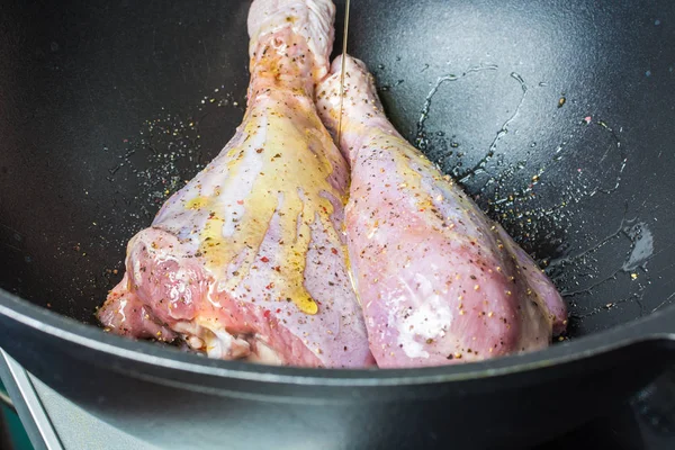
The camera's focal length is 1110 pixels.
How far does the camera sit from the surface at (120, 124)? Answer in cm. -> That's 72.3 centimetres.
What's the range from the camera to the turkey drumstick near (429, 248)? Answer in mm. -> Maybe 557 millimetres.
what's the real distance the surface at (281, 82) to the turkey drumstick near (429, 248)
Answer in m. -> Close to 0.198 metres.
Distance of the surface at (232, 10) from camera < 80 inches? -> yes
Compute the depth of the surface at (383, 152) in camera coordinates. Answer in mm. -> The depth is 640 millimetres.
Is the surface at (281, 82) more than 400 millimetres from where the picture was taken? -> yes
